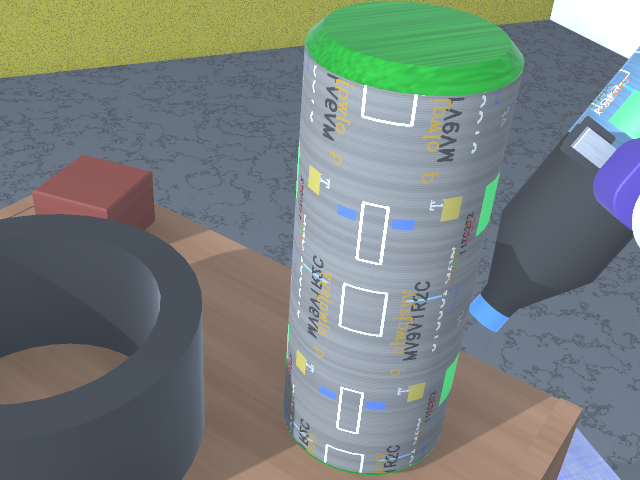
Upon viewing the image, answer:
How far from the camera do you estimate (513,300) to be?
0.60 meters

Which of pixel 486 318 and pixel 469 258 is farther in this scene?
pixel 486 318

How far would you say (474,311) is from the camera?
61.9 cm

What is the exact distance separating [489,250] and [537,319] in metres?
0.33

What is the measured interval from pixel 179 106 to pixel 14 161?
0.71m

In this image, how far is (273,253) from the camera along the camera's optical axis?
2308mm

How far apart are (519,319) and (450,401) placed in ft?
6.34

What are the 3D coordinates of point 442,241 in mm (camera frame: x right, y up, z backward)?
(30, 0, -191)

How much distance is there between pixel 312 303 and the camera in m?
0.21

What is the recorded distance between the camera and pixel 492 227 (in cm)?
251.0

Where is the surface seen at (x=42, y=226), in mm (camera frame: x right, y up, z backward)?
(-92, 4, -259)

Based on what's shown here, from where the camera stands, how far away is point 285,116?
3086 millimetres

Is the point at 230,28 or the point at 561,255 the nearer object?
the point at 561,255

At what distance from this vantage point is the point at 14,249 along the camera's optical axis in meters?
0.26

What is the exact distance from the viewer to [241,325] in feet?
0.97

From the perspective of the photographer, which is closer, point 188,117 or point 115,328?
point 115,328

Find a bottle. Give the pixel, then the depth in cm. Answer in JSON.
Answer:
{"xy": [560, 217], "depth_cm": 56.2}

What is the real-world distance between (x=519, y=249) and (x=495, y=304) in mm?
53
